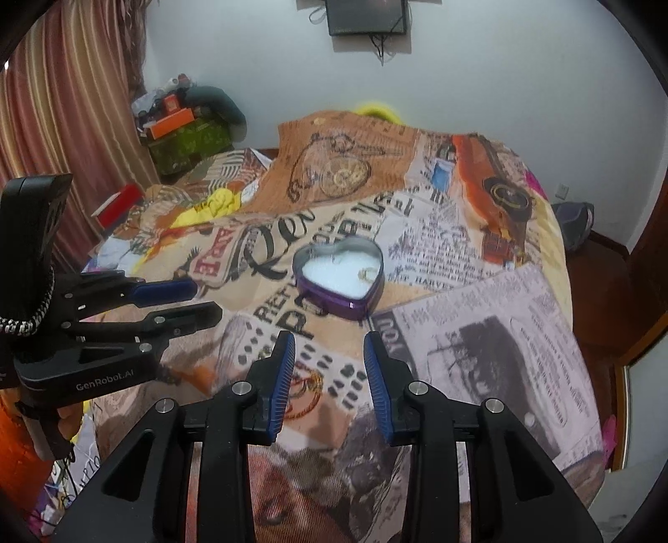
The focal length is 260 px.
Pushing the purple heart-shaped tin near (339, 276) to the yellow cloth near (223, 202) moves it, in depth from the camera, farther
direction to move the yellow cloth near (223, 202) to reach the purple heart-shaped tin near (339, 276), left or right: right
